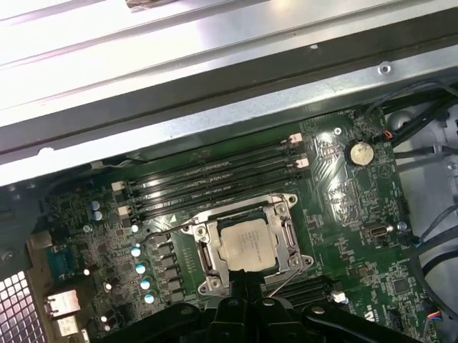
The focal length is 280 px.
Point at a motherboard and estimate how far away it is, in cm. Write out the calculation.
Pixel: (298, 203)
Edges: (65, 288), (408, 219)
Span in the image = sqrt((408 - 65)^2 + (288 - 219)^2) = 350 px
Real span: about 29.4 cm
Depth = focal length * real span / span in the image = 280 * 29.4 / 350 = 23.5 cm
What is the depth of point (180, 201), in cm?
24.4
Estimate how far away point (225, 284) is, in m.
0.239
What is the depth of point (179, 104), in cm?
9.3
